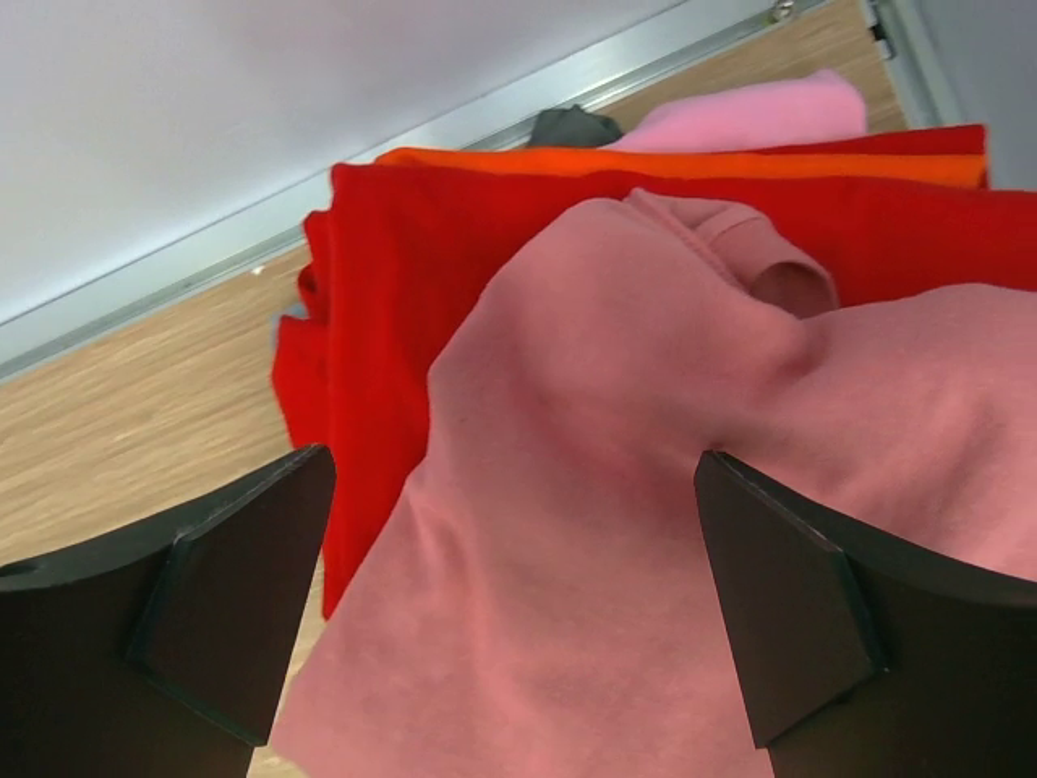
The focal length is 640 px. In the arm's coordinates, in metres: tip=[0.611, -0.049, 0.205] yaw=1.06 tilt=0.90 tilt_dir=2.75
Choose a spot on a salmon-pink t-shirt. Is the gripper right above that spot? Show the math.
Salmon-pink t-shirt: at (584, 404)
Going straight down, the gripper lands at: (522, 457)
Gap right in the image ≈ 0.017 m
Gap up in the image ≈ 0.014 m
Image right, in the arm's axes = (cos(yaw), sin(yaw)) = (cos(1.06), sin(1.06)) = (0.489, 0.872)
Image up, in the arm's axes = (-sin(yaw), cos(yaw)) = (-0.872, 0.489)
Move = gap right · image right + gap up · image up = 0.017 · (0.489, 0.872) + 0.014 · (-0.872, 0.489) = (-0.004, 0.022) m
New position = tip + move = (0.611, -0.049) + (-0.004, 0.022) = (0.607, -0.027) m
Length of the move = √((-0.004)² + 0.022²) = 0.022 m
Lined up (within 0.02 m)? 0.022 ≥ 0.02, so no
